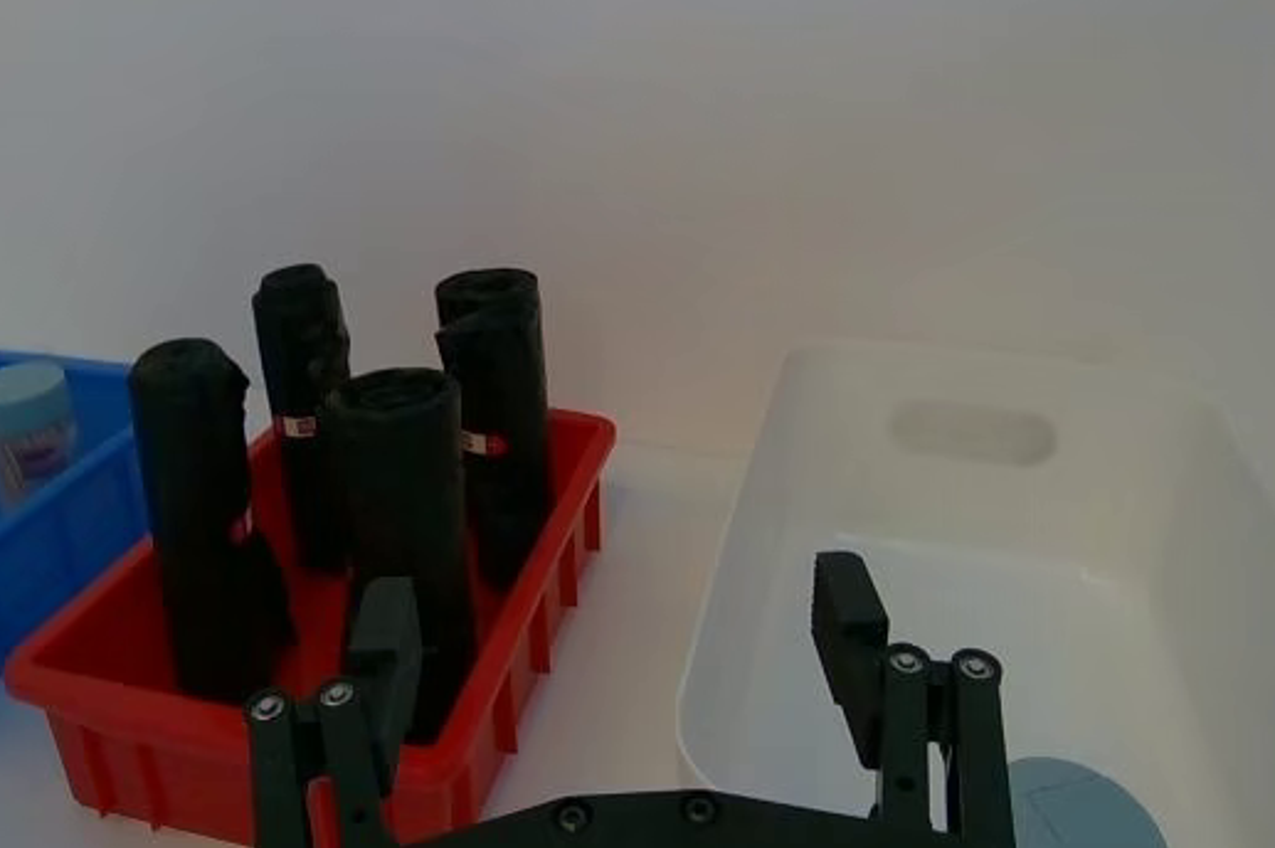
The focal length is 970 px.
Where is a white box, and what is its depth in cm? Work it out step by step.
Location: (1066, 518)
Edge pixels: (1038, 755), (1115, 373)
Size in the image = √((1115 − 1038)² + (755 − 373)²) = 390 px
Real size ≈ 17.9 cm
Depth = focal length × real size ÷ size in the image = 970 × 17.9 ÷ 390 = 44.5 cm
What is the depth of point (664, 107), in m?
0.538
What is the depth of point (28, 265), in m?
0.726
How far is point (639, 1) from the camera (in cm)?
51.8
